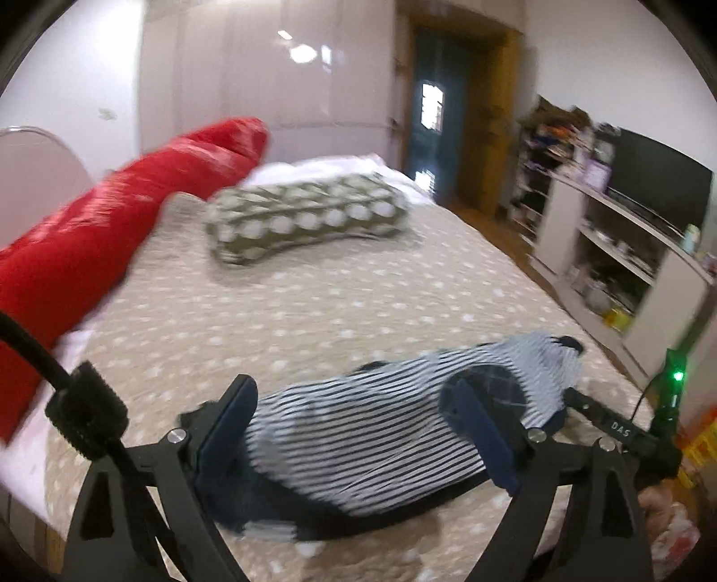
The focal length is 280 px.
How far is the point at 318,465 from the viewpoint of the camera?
18.6 cm

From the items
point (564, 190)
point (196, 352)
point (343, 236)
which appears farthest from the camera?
point (564, 190)

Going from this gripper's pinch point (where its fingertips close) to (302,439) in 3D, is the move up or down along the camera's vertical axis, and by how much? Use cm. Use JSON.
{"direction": "down", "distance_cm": 7.8}

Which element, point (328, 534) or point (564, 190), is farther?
point (564, 190)

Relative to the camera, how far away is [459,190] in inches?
115.52

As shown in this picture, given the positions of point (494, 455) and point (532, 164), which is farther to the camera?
point (532, 164)

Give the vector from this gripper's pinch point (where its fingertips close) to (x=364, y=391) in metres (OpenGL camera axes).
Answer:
(0.008, -0.047, -0.109)

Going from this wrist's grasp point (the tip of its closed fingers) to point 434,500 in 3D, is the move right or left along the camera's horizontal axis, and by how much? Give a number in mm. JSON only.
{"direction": "right", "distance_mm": 64}

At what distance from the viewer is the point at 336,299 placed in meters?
0.399

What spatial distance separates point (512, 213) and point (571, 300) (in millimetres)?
1149

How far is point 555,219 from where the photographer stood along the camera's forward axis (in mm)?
1334

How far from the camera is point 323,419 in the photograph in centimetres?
21.5

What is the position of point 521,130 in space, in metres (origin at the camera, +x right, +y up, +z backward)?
(1.359, 1.407, -1.648)

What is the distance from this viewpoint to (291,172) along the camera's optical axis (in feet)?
3.613

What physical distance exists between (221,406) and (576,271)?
6.019ft

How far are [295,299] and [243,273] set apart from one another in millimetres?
133

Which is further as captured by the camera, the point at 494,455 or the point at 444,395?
the point at 444,395

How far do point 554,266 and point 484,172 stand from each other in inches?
57.22

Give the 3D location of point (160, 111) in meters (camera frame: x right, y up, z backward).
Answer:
(-1.586, 1.533, -1.387)

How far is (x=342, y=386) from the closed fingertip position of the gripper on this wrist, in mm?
119

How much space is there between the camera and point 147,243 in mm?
462

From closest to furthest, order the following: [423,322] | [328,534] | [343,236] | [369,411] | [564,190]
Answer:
[328,534], [369,411], [423,322], [343,236], [564,190]

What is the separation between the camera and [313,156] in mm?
1942

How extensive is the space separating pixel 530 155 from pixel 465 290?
2.079 metres

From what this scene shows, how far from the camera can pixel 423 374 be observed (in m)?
0.262

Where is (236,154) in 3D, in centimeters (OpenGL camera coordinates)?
(-50.5, 61.2, -95.7)

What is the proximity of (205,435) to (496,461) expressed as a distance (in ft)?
0.307
